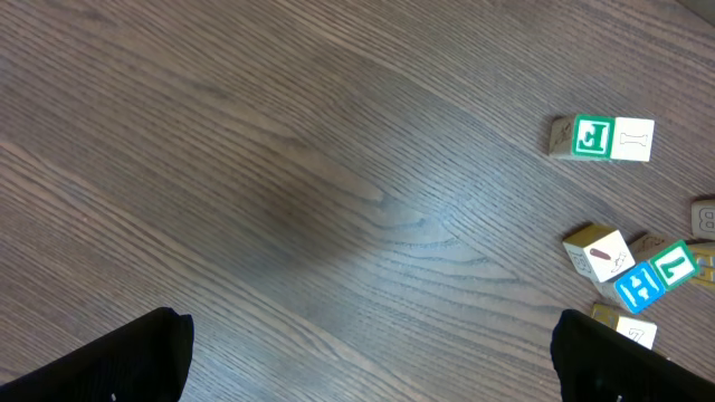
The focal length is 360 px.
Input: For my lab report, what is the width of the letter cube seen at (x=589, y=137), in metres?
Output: 0.030
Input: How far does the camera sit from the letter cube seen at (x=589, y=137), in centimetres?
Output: 26.3
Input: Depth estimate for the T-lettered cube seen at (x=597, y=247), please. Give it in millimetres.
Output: 270
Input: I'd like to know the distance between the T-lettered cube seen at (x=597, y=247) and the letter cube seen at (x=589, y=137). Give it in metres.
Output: 0.082
